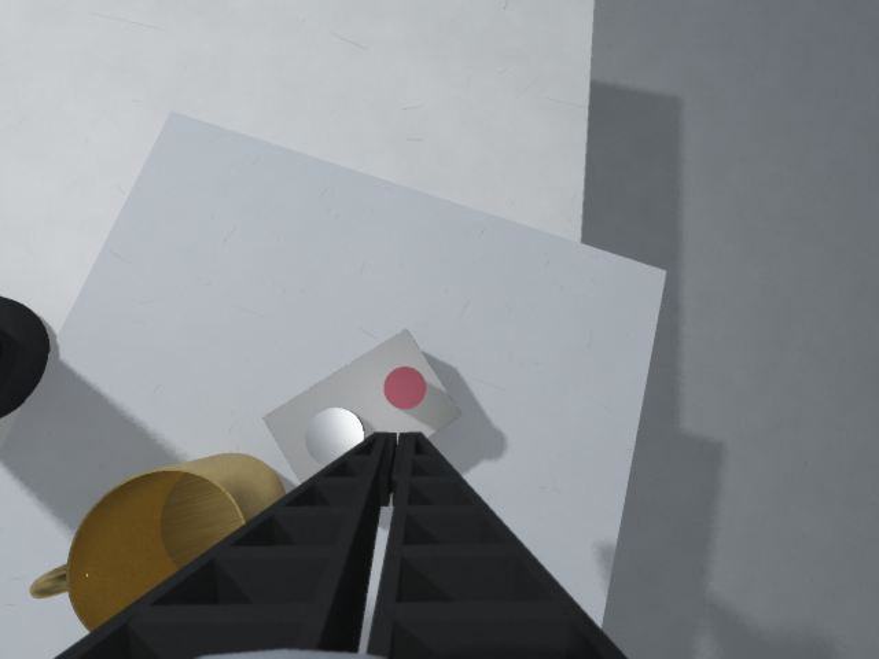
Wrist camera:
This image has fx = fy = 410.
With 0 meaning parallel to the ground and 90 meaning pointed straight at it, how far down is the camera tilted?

78°.

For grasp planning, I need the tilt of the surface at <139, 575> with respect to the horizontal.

90°.

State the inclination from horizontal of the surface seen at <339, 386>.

0°.

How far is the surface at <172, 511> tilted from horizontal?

0°.

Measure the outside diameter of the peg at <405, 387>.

2.3 cm.

